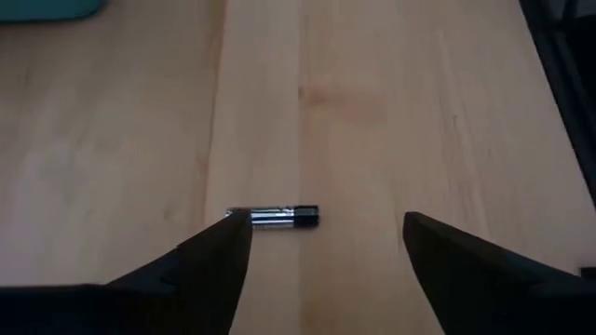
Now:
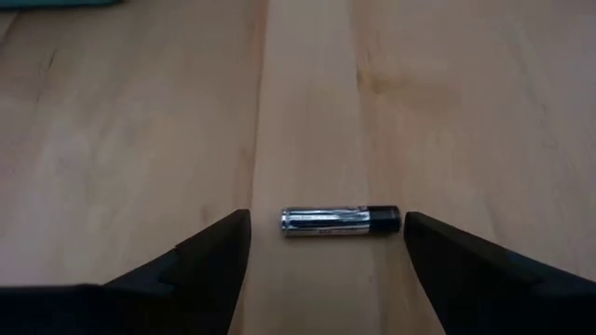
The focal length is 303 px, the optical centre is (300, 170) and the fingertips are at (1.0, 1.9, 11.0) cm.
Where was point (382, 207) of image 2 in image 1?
[305, 207]
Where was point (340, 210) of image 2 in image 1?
[271, 209]
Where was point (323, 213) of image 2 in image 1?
[259, 212]
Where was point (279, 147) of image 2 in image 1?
[229, 154]
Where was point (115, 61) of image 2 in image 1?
[88, 72]
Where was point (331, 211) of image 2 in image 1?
[264, 210]
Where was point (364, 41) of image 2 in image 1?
[308, 56]
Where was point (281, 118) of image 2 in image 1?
[232, 128]
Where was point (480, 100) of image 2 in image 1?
[402, 111]
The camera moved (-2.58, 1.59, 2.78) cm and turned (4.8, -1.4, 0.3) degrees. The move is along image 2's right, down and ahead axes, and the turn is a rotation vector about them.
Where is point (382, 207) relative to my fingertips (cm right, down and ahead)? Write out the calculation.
Match in image 1: (305, 207)
Lens distortion: small
Without the rotation = (305, 207) rotated by (-4.8, 1.4, -0.3) degrees = (313, 233)
Disparity in x = 313 - 382 = -69 px
Pixels from centre = 313 - 300 = 13 px
Depth = (focal length * move right - pixels from centre * move ahead) / disparity = (303 * (-2.58) - 13 * 2.78) / (-69) = (-781.74 - 36.14) / (-69) = -817.88 / (-69) = 11.9 cm
Right of the camera = (x - centre x) * depth / focal length = (382 - 300) * 11.9 / 303 = 3.2 cm
Down from the camera = (y - centre y) * depth / focal length = (207 - 170) * 11.9 / 303 = 1.5 cm
Offset = (right, down, depth) - fingertips = (3.2, 1.5, 11.9) - (1.0, 1.9, 11.0) = (2.2, -0.4, 0.9) cm
Between the fingers? maybe
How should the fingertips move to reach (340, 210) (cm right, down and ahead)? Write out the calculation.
Match in image 1: (271, 209)
Lens distortion: small
Without the rotation = (271, 209) rotated by (-4.8, 1.4, -0.3) degrees = (278, 235)
Disparity in x = 278 - 340 = -62 px
Pixels from centre = 278 - 300 = -22 px
Depth = (focal length * move right - pixels from centre * move ahead) / disparity = (303 * (-2.58) - (-22) * 2.78) / (-62) = (-781.74 - (-61.16)) / (-62) = -720.58 / (-62) = 11.6 cm
Right of the camera = (x - centre x) * depth / focal length = (340 - 300) * 11.6 / 303 = 1.5 cm
Down from the camera = (y - centre y) * depth / focal length = (210 - 170) * 11.6 / 303 = 1.5 cm
Offset = (right, down, depth) - fingertips = (1.5, 1.5, 11.6) - (1.0, 1.9, 11.0) = (0.5, -0.4, 0.6) cm
Between the fingers? maybe
